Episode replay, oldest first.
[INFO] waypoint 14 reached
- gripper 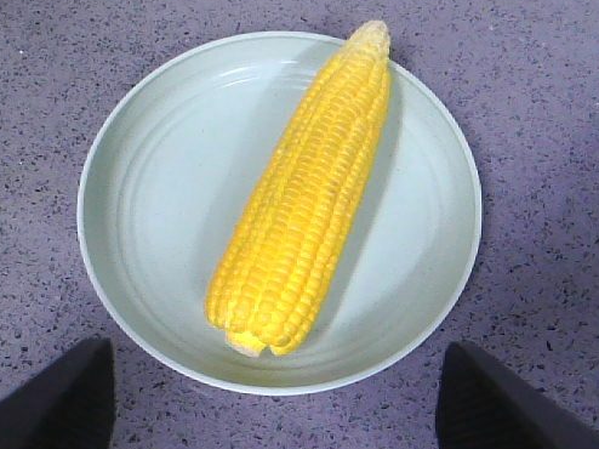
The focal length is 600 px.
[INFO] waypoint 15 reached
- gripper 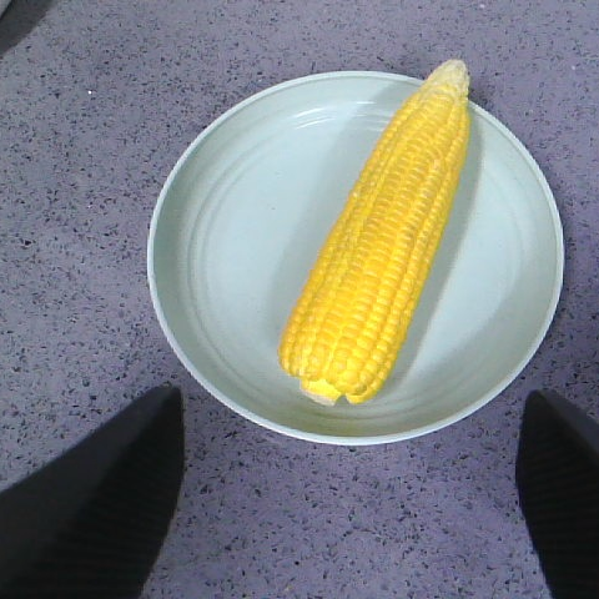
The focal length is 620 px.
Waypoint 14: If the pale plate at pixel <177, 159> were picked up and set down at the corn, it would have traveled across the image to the right.
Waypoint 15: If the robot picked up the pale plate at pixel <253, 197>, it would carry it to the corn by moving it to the right in the frame.
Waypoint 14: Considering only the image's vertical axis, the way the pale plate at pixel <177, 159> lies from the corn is up.
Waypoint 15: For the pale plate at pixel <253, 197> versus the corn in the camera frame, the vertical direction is up.
